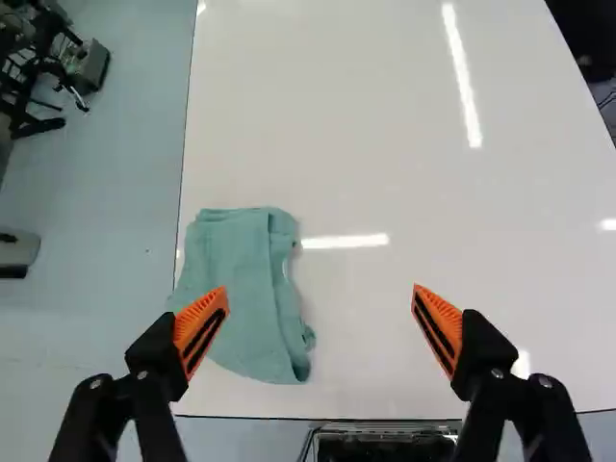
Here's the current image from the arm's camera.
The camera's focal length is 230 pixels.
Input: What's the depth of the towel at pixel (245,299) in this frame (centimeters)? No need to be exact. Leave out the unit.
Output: 26
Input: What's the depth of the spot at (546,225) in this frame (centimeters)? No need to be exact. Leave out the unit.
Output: 25
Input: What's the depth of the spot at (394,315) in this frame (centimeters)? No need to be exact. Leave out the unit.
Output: 25
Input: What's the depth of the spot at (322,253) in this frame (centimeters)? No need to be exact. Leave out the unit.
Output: 29
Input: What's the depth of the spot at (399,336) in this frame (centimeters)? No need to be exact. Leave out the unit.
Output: 25
